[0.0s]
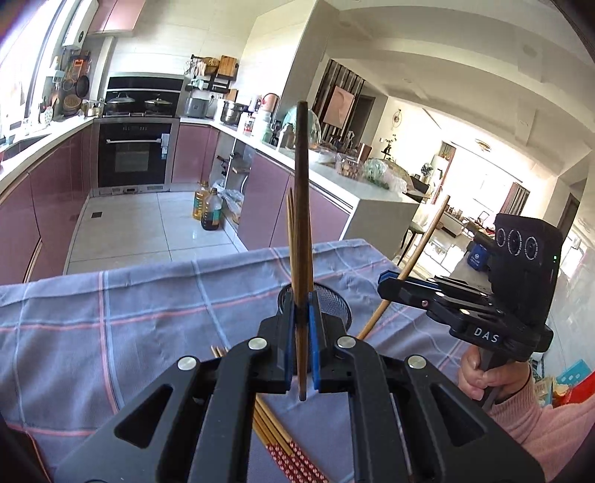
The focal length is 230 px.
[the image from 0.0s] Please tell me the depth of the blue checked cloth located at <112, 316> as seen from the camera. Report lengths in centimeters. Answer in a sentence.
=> Its depth is about 22 centimeters.
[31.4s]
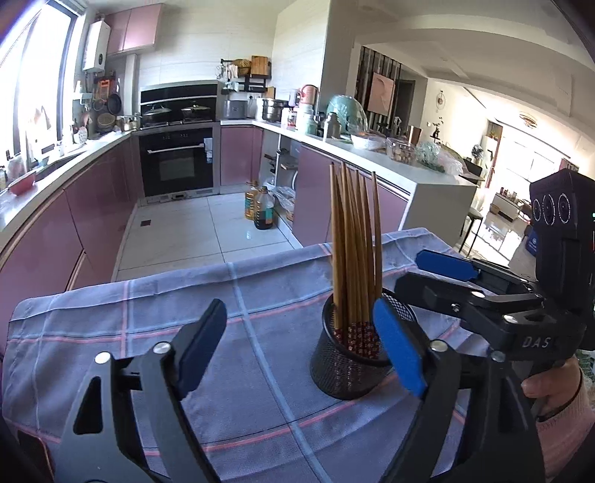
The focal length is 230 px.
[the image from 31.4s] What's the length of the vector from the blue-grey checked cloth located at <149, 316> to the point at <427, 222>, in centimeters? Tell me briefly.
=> Looks like 90 centimeters.
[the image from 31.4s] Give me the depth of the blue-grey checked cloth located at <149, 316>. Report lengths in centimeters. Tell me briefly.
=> Roughly 24 centimeters from the viewpoint.
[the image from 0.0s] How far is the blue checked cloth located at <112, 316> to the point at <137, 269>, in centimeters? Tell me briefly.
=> Roughly 10 centimeters.
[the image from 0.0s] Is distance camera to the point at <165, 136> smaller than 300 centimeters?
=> Yes
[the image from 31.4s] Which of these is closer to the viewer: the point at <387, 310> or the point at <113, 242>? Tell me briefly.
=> The point at <387, 310>, by the look of it.
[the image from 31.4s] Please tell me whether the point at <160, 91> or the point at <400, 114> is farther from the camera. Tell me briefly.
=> Farther: the point at <400, 114>
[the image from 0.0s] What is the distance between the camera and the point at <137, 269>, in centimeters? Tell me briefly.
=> Approximately 30 centimeters.
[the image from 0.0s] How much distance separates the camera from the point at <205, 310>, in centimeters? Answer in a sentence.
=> That's 31 centimeters.
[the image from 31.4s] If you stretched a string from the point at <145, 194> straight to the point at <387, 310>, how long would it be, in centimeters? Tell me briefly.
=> Roughly 249 centimeters.
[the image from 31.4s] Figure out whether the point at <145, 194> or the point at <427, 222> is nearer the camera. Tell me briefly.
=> The point at <427, 222>, it seems.
